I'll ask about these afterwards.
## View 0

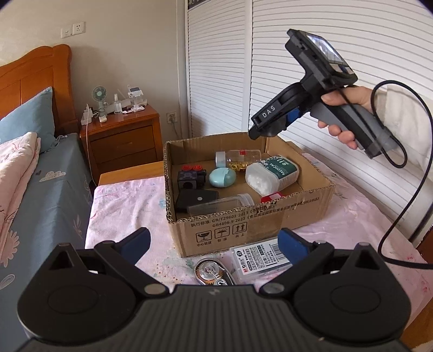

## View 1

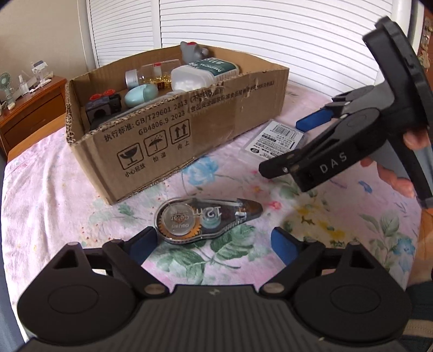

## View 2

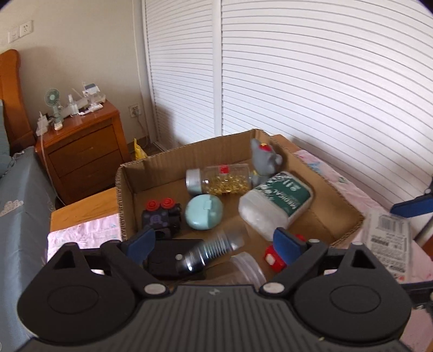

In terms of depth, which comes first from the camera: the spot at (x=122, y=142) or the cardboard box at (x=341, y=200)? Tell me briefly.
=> The cardboard box at (x=341, y=200) is closer to the camera.
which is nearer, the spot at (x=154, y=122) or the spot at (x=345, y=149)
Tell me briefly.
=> the spot at (x=345, y=149)
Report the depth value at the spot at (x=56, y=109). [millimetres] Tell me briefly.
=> Approximately 803 millimetres.
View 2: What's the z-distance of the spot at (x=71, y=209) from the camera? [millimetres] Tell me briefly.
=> I'd say 310 millimetres.
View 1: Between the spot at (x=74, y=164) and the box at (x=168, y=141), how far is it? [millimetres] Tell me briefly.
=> It comes to 144 millimetres.
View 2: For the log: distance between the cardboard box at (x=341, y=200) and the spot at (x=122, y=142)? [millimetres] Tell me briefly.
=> The distance is about 1043 millimetres.
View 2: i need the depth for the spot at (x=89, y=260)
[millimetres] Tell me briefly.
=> About 77 millimetres.
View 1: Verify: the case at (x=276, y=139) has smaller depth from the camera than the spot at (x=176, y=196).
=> No
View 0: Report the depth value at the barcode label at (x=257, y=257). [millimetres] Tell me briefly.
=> Looks like 262 millimetres.
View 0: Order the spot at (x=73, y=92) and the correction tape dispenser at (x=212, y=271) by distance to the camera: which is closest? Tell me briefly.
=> The closer one is the correction tape dispenser at (x=212, y=271).
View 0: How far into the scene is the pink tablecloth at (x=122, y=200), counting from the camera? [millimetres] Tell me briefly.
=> It's about 372 millimetres away.
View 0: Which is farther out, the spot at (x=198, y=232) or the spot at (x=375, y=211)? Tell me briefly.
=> My answer is the spot at (x=375, y=211).
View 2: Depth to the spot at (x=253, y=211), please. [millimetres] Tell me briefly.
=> I'd estimate 242 millimetres.
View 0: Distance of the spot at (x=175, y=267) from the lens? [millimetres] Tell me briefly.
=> Looks like 256 millimetres.
